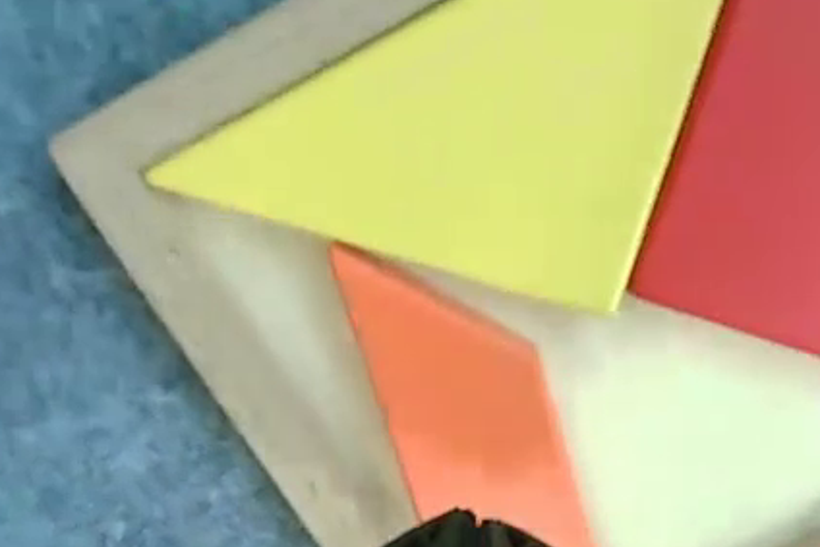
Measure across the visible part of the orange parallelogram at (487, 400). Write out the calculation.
True size ≈ 2.5 cm
Endpoints: (389, 434), (544, 381)
Size in the image = √((544 − 389)² + (434 − 381)²) = 164 px
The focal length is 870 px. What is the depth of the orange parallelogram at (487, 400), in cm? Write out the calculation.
Depth = focal length × true size / size in the image = 870 × 2.5 / 164 = 13.3 cm
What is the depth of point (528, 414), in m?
0.13
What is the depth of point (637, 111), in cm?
11.7
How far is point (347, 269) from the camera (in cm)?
12.3
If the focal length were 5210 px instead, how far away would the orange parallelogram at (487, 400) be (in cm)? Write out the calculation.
Depth = focal length × true size / size in the image = 5210 × 2.5 / 164 = 79.4 cm
